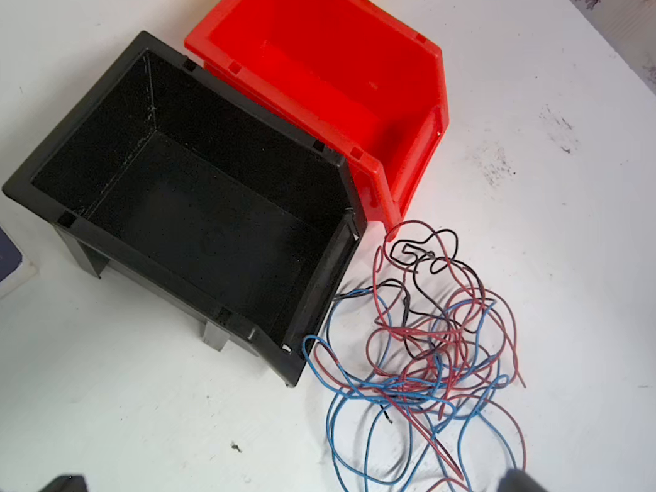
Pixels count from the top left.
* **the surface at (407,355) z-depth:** 12.5 in
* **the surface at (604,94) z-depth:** 19.4 in
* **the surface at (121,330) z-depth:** 10.1 in
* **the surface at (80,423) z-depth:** 9.2 in
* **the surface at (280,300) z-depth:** 11.6 in
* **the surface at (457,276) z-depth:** 13.9 in
